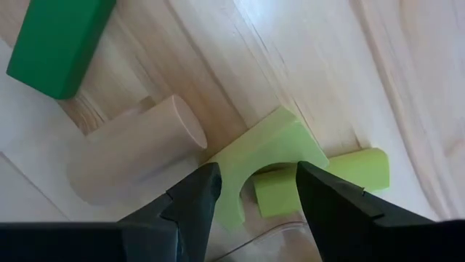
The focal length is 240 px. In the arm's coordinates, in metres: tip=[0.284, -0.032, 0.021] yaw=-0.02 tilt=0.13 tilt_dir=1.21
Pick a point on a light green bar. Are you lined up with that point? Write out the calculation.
Light green bar: at (364, 169)
Spot straight below the gripper: (260, 171)
Offset right in the picture: about 0.059 m
Offset up in the picture: about -0.007 m
Picture right, in the arm's axes = (cos(yaw), sin(yaw)) = (cos(-0.02), sin(-0.02)) = (1.000, -0.020)
Picture up, in the arm's axes = (-sin(yaw), cos(yaw)) = (0.020, 1.000)
Move = offset right * picture right + offset up * picture up = 0.059 * (1.000, -0.020) + (-0.007) * (0.020, 1.000) = (0.059, -0.008) m
Goal = tip + move = (0.284, -0.032) + (0.059, -0.008) = (0.343, -0.040) m
Length of the move = sqrt(0.059^2 + (-0.008)^2) = 0.060 m
Lined up (within 0.02 m)? 0.060 >= 0.02, so no
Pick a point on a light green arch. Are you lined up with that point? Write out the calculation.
Light green arch: at (265, 157)
Spot straight below the gripper: (260, 171)
Offset right in the picture: about 0.002 m
Offset up in the picture: about 0.007 m
Picture right, in the arm's axes = (cos(yaw), sin(yaw)) = (cos(-0.02), sin(-0.02)) = (1.000, -0.020)
Picture up, in the arm's axes = (-sin(yaw), cos(yaw)) = (0.020, 1.000)
Move = offset right * picture right + offset up * picture up = 0.002 * (1.000, -0.020) + 0.007 * (0.020, 1.000) = (0.002, 0.007) m
Goal = tip + move = (0.284, -0.032) + (0.002, 0.007) = (0.286, -0.025) m
Length of the move = sqrt(0.002^2 + 0.007^2) = 0.007 m
Lined up (within 0.02 m)? 0.007 < 0.02, so yes
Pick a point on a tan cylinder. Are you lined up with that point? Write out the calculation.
Tan cylinder: at (131, 148)
Spot straight below the gripper: (260, 171)
Offset right in the picture: about -0.059 m
Offset up in the picture: about 0.011 m
Picture right, in the arm's axes = (cos(yaw), sin(yaw)) = (cos(-0.02), sin(-0.02)) = (1.000, -0.020)
Picture up, in the arm's axes = (-sin(yaw), cos(yaw)) = (0.020, 1.000)
Move = offset right * picture right + offset up * picture up = -0.059 * (1.000, -0.020) + 0.011 * (0.020, 1.000) = (-0.059, 0.012) m
Goal = tip + move = (0.284, -0.032) + (-0.059, 0.012) = (0.225, -0.020) m
Length of the move = sqrt((-0.059)^2 + 0.012^2) = 0.060 m
Lined up (within 0.02 m)? 0.060 >= 0.02, so no
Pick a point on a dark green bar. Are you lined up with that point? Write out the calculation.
Dark green bar: at (59, 40)
Spot straight below the gripper: (260, 171)
Offset right in the picture: about -0.089 m
Offset up in the picture: about 0.058 m
Picture right, in the arm's axes = (cos(yaw), sin(yaw)) = (cos(-0.02), sin(-0.02)) = (1.000, -0.020)
Picture up, in the arm's axes = (-sin(yaw), cos(yaw)) = (0.020, 1.000)
Move = offset right * picture right + offset up * picture up = -0.089 * (1.000, -0.020) + 0.058 * (0.020, 1.000) = (-0.088, 0.060) m
Goal = tip + move = (0.284, -0.032) + (-0.088, 0.060) = (0.196, 0.028) m
Length of the move = sqrt((-0.088)^2 + 0.060^2) = 0.107 m
Lined up (within 0.02 m)? 0.107 >= 0.02, so no
